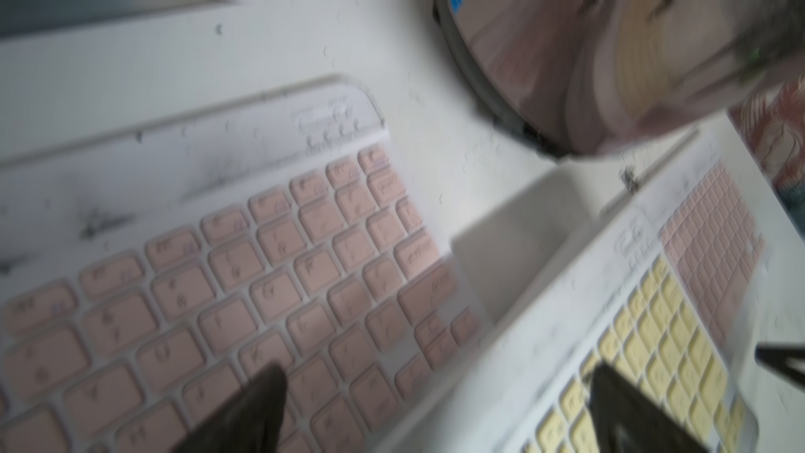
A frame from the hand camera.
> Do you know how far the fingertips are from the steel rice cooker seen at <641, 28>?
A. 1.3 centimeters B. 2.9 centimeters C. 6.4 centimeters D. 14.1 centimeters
D
